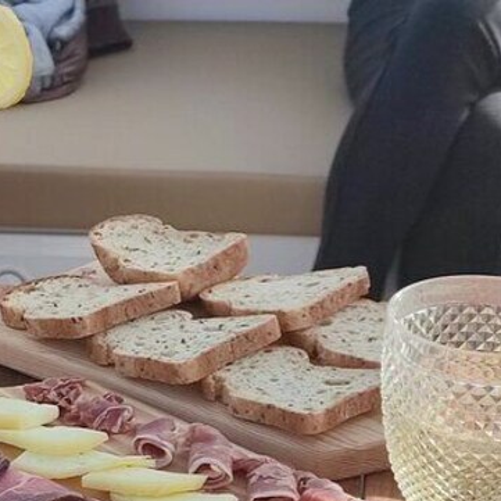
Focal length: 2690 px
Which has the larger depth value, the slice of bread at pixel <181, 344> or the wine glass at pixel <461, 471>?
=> the slice of bread
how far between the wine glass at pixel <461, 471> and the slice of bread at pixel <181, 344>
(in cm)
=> 32 centimeters
